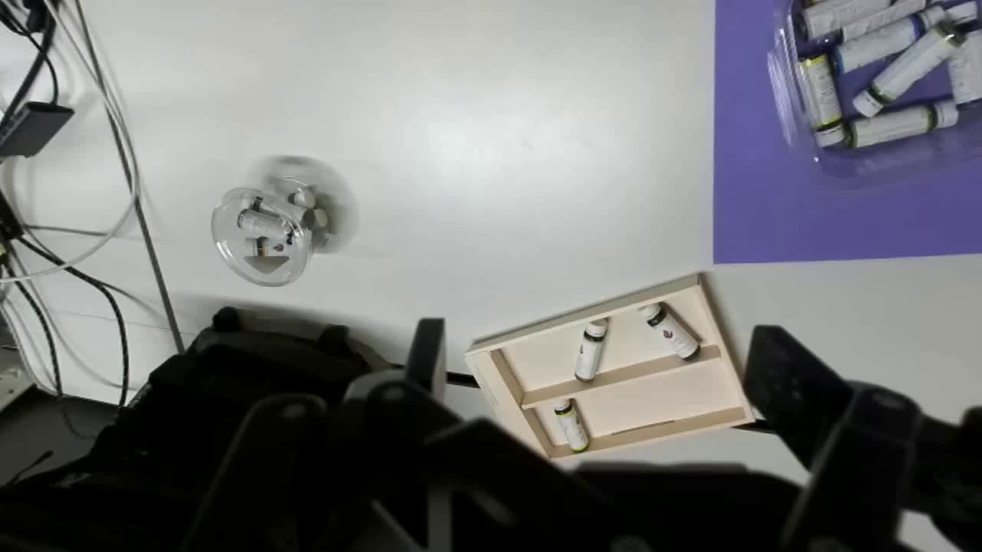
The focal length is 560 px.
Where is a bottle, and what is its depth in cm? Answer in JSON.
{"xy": [656, 315], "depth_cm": 59.8}
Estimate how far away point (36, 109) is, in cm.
66.8
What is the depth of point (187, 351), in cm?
77.2
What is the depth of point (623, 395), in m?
0.679
